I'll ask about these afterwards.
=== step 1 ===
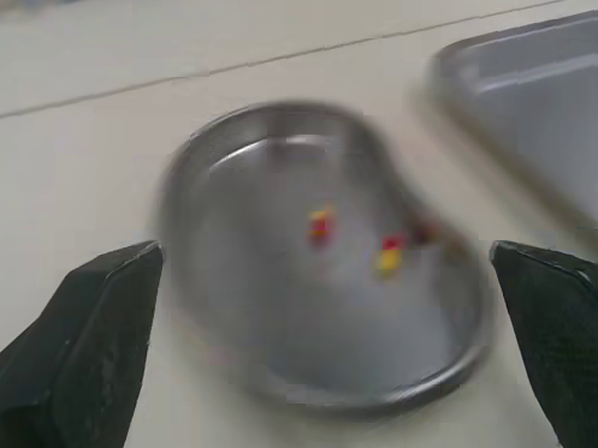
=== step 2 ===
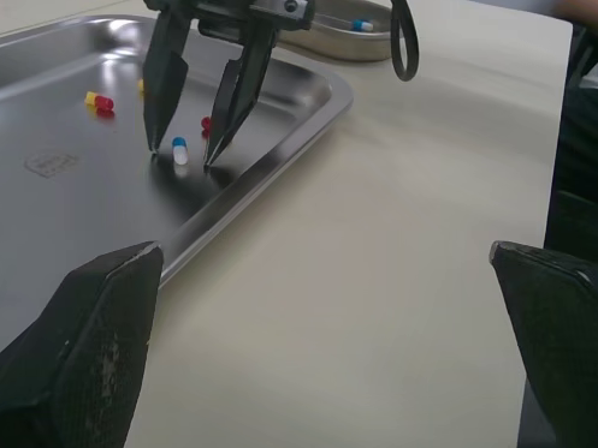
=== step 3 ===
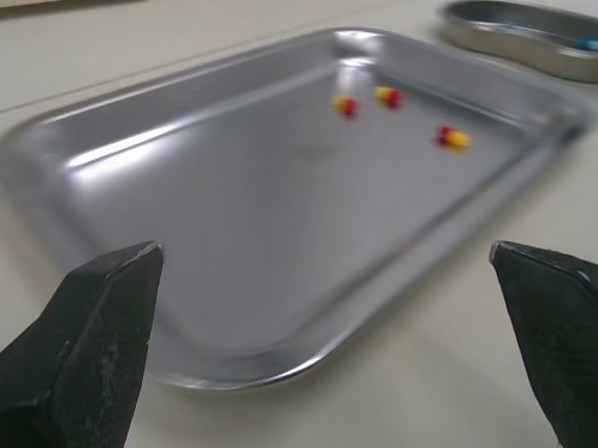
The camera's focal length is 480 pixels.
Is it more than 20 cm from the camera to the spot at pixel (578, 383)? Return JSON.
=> {"result": false}
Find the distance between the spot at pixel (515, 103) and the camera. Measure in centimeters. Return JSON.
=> {"result_cm": 31.3}
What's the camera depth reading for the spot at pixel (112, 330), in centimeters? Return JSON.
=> {"result_cm": 7.2}
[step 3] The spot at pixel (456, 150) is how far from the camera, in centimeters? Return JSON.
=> {"result_cm": 28.3}
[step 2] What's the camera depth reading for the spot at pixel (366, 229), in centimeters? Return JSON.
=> {"result_cm": 21.8}
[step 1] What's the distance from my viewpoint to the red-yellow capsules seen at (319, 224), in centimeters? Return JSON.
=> {"result_cm": 22.3}
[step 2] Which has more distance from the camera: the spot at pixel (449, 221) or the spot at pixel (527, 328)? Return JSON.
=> {"result": "spot at pixel (449, 221)"}
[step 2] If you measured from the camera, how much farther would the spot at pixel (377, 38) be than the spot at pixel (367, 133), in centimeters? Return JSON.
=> {"result_cm": 8.0}
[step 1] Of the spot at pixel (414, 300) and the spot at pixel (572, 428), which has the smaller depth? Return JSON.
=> {"result": "spot at pixel (572, 428)"}
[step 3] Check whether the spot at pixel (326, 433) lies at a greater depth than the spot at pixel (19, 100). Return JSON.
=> {"result": false}
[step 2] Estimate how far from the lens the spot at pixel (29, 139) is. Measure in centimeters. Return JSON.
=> {"result_cm": 24.2}
